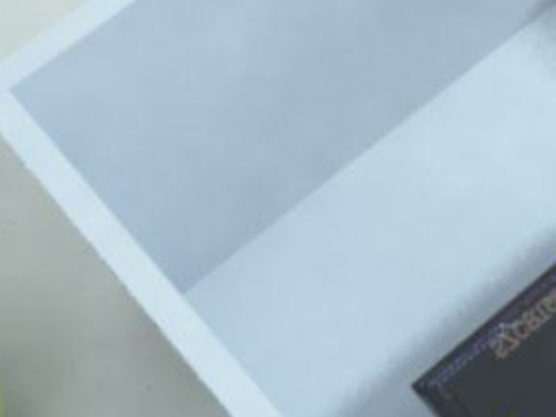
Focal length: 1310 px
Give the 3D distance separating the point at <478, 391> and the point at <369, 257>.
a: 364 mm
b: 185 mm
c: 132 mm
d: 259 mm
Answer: c: 132 mm
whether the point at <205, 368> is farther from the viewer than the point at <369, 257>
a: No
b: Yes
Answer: a: No
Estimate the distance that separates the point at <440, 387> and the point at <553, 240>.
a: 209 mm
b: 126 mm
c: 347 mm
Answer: b: 126 mm
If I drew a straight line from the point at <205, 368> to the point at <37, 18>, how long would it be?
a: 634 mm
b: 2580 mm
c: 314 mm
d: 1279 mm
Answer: c: 314 mm
